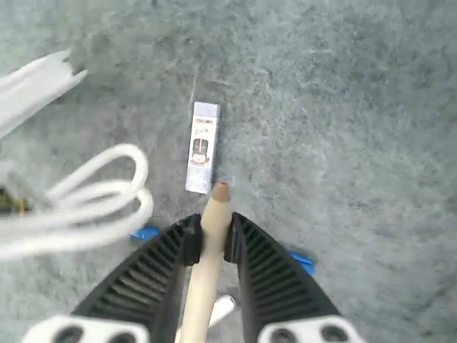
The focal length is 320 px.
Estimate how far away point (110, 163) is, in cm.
24.0
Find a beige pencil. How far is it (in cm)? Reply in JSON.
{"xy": [216, 217], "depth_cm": 12.7}
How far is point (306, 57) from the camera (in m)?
0.21
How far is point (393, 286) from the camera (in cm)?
23.5
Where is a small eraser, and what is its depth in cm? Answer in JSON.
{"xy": [207, 113], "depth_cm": 21.2}
